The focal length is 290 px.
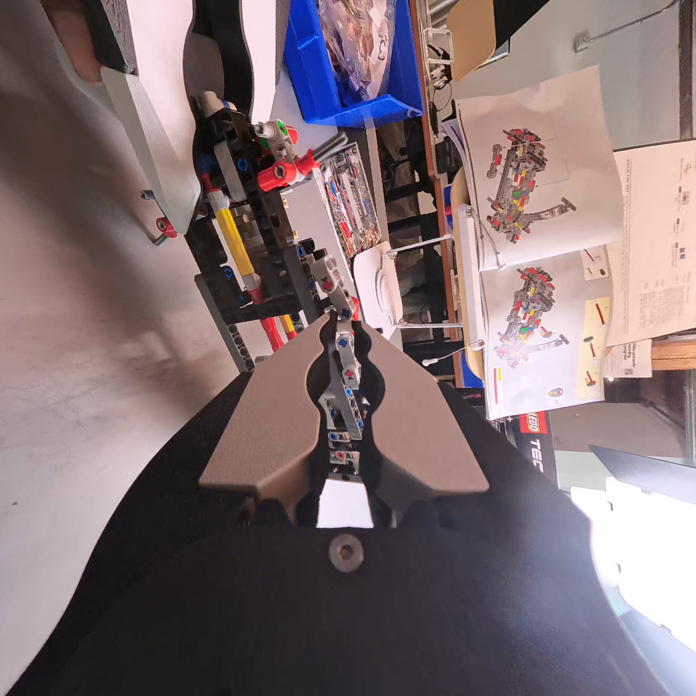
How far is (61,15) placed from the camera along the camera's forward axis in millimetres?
92

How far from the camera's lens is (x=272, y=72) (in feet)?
0.47

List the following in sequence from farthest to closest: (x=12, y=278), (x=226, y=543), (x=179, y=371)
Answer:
(x=179, y=371)
(x=12, y=278)
(x=226, y=543)

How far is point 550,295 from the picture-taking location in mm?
431

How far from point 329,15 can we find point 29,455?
16.96 inches

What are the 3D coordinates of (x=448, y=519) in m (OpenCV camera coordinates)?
(0.020, 0.035, 0.060)

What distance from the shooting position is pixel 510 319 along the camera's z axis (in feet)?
1.44

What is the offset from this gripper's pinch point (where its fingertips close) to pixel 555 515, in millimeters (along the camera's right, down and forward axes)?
(42, 48, -94)

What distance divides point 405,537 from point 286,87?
16.61 inches

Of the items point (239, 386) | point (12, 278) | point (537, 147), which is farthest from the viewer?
point (537, 147)

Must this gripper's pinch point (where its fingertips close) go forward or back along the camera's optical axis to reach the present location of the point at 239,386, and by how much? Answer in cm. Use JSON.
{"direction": "back", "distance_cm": 6.2}

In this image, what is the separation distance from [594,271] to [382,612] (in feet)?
1.78

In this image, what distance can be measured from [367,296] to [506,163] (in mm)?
261

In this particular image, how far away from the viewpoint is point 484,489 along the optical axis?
2.50 inches

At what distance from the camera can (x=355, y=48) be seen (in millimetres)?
324

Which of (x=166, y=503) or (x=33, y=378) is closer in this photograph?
(x=166, y=503)

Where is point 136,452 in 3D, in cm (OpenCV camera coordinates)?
(-11.6, 5.7, 16.0)

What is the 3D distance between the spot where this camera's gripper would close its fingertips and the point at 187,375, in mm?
116

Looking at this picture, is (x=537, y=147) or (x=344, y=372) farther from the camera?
(x=537, y=147)

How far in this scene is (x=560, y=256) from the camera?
426 mm

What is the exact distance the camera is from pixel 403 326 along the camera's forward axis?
0.57 meters

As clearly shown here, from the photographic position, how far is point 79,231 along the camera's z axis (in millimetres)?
145

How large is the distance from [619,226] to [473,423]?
0.50m

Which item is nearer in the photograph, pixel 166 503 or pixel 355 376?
pixel 166 503

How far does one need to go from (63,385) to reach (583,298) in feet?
1.87

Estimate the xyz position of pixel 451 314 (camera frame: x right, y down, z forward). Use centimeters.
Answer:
(56.8, -18.4, 160.2)

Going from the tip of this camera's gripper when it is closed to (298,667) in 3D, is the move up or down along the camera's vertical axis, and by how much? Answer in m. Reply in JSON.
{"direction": "down", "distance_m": 0.056}
